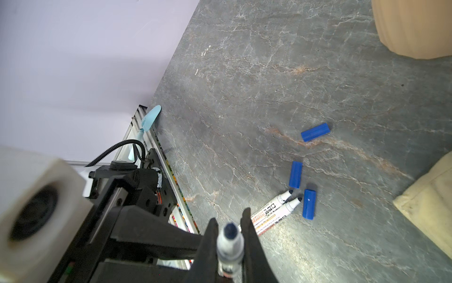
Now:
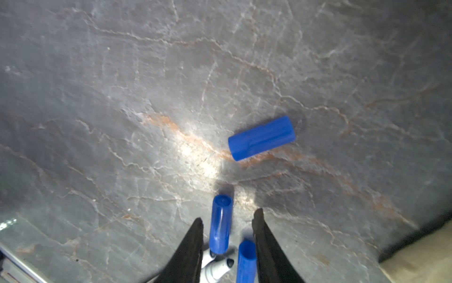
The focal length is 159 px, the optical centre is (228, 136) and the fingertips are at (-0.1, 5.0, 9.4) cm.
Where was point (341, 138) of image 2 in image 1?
[354, 132]
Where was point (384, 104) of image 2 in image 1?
[371, 117]
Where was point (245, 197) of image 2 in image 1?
[308, 163]
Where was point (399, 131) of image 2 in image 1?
[382, 127]
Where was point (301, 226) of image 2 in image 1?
[340, 179]
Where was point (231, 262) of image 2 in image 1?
[300, 199]
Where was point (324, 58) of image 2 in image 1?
[340, 102]
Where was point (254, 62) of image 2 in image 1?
[312, 106]
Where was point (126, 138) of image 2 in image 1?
[256, 138]
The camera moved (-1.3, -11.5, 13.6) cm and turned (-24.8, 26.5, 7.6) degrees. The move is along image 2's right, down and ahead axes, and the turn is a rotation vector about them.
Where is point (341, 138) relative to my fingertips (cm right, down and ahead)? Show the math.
Match in image 1: (354, 132)
Lens distortion: small
Without the rotation = (354, 132) rotated by (24.8, -26.5, -7.6) degrees = (263, 55)
Parallax in y = 55 − 138 = -83 px
Pixels from centre = 55 − 136 = -81 px
Depth = (focal length × move down − pixels from centre × move ahead) ÷ parallax = (159 × (-11.5) − (-81) × 13.6) ÷ (-83) = (-1828.5 − (-1101.6)) ÷ (-83) = -726.9 ÷ (-83) = 8.8 cm
Right of the camera = (x − centre x) × depth ÷ focal length = (341 − 228) × 8.8 ÷ 159 = 6.3 cm
Down from the camera = (y − centre y) × depth ÷ focal length = (138 − 136) × 8.8 ÷ 159 = 0.1 cm
Offset = (right, down, depth) − fingertips = (6.3, 0.1, 8.8) − (-0.1, 5.0, 9.4) = (6.4, -4.9, -0.6) cm
Would closing now pinch that exact spot? no
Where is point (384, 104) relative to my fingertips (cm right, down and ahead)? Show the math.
Match in image 1: (371, 117)
Lens distortion: small
Without the rotation = (371, 117) rotated by (24.8, -26.5, -7.6) degrees = (276, 39)
Parallax in x = 276 − 384 = -108 px
Pixels from centre = 276 − 228 = 48 px
Depth = (focal length × move right − pixels from centre × move ahead) ÷ parallax = (159 × (-1.3) − 48 × 13.6) ÷ (-108) = (-206.7 − 652.8) ÷ (-108) = -859.5 ÷ (-108) = 8.0 cm
Right of the camera = (x − centre x) × depth ÷ focal length = (384 − 228) × 8.0 ÷ 159 = 7.8 cm
Down from the camera = (y − centre y) × depth ÷ focal length = (104 − 136) × 8.0 ÷ 159 = -1.6 cm
Offset = (right, down, depth) − fingertips = (7.8, -1.6, 8.0) − (-0.1, 5.0, 9.4) = (7.9, -6.6, -1.4) cm
Would closing now pinch that exact spot? no
